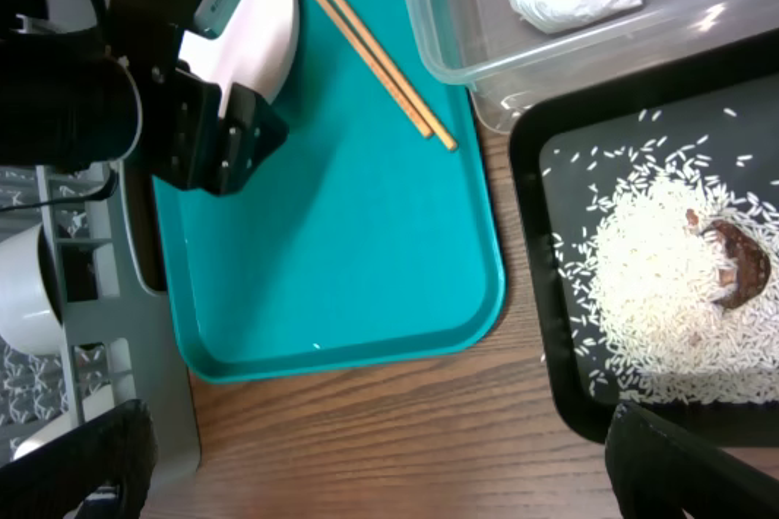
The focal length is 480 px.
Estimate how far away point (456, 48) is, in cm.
30.3
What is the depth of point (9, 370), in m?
0.53
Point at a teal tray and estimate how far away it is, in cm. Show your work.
Position in the image: (335, 265)
Opposite edges: (300, 41), (349, 366)
Size in the image = √((349 − 300)² + (366 − 41)²) = 329 px
Actual size ≈ 26.0 cm
Depth = focal length × actual size ÷ size in the image = 480 × 26.0 ÷ 329 = 37.9 cm
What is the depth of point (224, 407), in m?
0.43
